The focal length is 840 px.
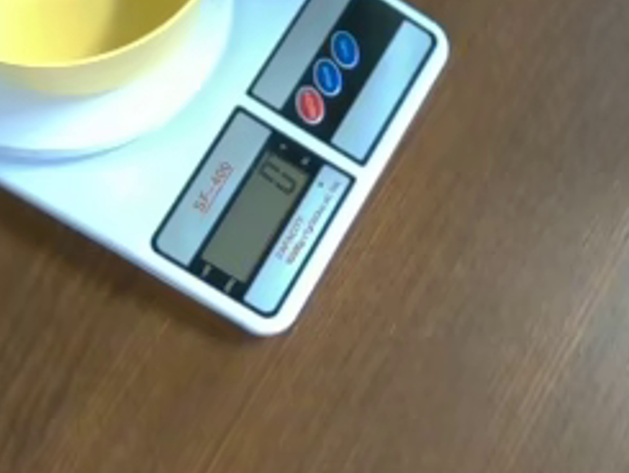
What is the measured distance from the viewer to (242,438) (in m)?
0.32

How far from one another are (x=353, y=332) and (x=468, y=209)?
0.07 m

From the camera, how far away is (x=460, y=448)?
12.81 inches

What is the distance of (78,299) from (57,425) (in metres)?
0.05

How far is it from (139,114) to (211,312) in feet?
0.27

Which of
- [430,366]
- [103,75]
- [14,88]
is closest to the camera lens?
[103,75]

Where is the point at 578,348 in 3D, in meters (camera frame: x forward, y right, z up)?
(0.341, 0.109, -0.046)

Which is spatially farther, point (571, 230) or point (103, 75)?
point (571, 230)

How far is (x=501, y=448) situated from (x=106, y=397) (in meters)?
0.16

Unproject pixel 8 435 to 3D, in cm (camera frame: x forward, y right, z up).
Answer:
(31.6, -11.8, -7.7)

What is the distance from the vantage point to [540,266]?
1.147 feet

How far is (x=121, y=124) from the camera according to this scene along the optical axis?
0.32 metres

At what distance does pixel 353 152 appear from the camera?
0.34 meters

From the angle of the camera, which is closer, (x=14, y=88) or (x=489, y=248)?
(x=14, y=88)

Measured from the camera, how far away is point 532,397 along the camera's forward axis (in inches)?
13.12

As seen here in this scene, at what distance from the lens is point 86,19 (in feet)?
1.06

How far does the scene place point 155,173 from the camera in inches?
12.84

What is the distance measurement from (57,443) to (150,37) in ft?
0.51

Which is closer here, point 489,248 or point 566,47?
point 489,248

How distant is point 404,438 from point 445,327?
0.05m

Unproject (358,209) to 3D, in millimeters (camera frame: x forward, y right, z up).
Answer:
(351, 18, 11)

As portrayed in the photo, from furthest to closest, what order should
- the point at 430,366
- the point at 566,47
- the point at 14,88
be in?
the point at 566,47 > the point at 430,366 > the point at 14,88

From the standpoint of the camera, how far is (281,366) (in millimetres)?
331
